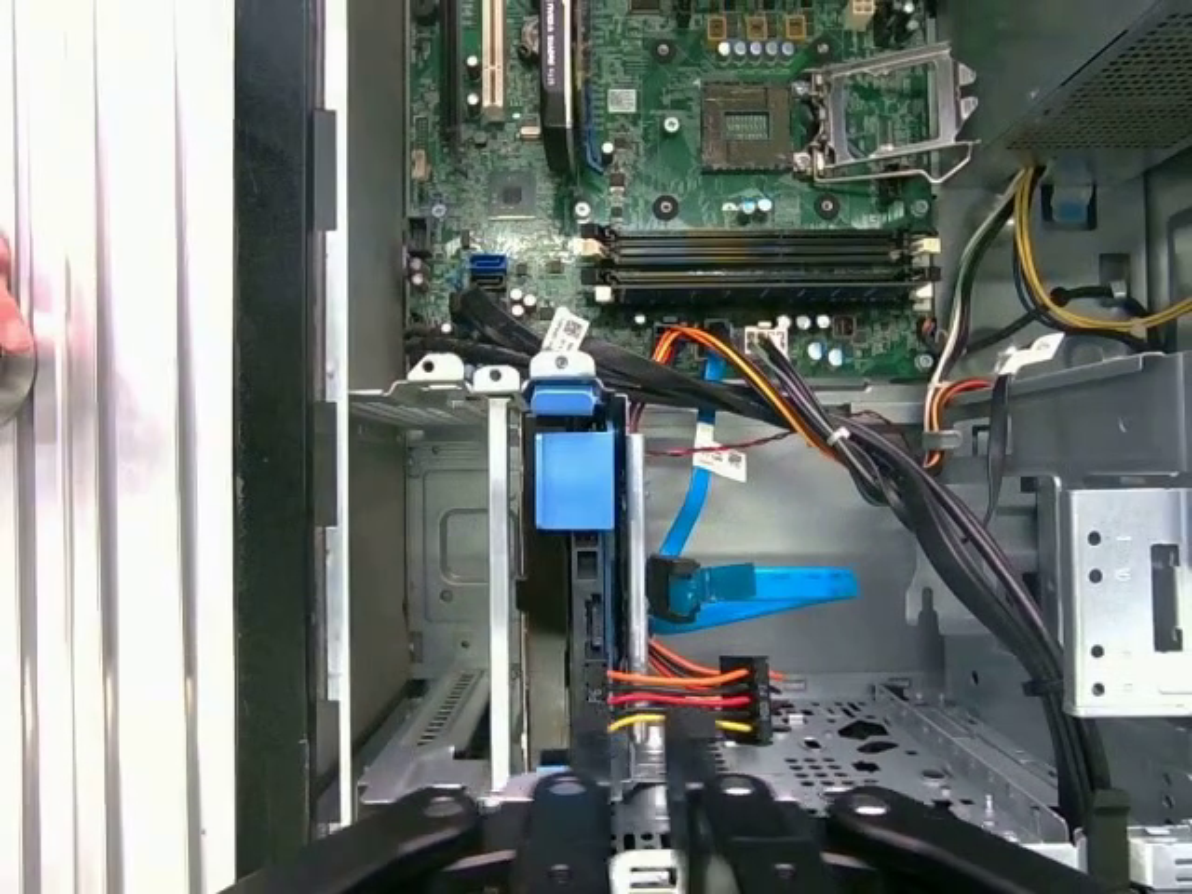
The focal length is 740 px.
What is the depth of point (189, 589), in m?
0.36
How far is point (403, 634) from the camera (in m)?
0.34
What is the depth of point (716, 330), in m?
0.31
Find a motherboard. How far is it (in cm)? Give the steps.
Pixel: (619, 168)
Edges: (409, 185), (932, 190)
Span in pixels = √((932 − 409)² + (190 − 185)²) = 523 px
Physical span ≈ 24.3 cm
Distance from the camera = focal length × physical span ÷ span in pixels = 740 × 24.3 ÷ 523 = 34.4 cm
